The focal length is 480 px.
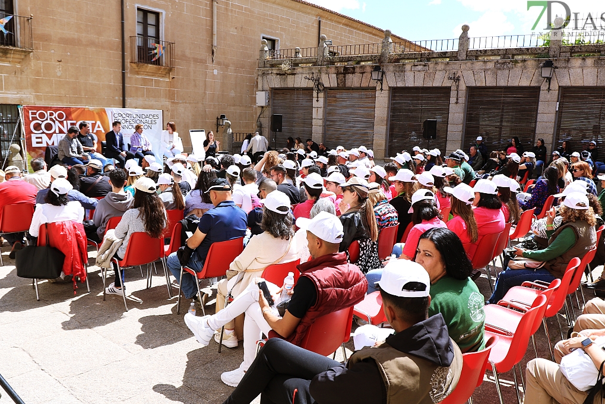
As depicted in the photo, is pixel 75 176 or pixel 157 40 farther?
pixel 157 40

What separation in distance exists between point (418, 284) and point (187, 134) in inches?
694

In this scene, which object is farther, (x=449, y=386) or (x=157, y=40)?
(x=157, y=40)

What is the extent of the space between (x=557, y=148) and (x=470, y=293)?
1356cm

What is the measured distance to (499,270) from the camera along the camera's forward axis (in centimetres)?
644

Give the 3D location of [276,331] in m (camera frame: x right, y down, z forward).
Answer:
(-0.16, 0.80, 2.91)

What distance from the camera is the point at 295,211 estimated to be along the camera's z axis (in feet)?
19.3

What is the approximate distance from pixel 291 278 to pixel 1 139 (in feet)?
43.9

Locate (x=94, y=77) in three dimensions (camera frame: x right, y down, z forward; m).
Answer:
(-6.79, -4.05, 15.49)

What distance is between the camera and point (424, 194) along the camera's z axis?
15.5 feet

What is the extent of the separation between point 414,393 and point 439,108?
15488 mm

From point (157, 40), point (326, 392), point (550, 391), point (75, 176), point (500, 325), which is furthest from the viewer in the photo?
point (157, 40)

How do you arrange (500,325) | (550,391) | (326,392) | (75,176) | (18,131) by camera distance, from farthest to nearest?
(18,131) → (75,176) → (500,325) → (550,391) → (326,392)

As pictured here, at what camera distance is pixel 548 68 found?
44.3 feet

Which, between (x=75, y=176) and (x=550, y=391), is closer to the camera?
(x=550, y=391)

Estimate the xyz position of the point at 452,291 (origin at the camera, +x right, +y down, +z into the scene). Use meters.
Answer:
(0.81, 0.48, 2.56)

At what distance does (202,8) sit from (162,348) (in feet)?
55.8

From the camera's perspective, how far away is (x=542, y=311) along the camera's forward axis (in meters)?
3.13

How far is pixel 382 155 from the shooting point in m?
17.5

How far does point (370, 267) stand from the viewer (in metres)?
4.61

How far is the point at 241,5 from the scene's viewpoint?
19.6m

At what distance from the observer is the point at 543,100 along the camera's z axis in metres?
14.2

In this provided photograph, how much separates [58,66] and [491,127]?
13.7 m
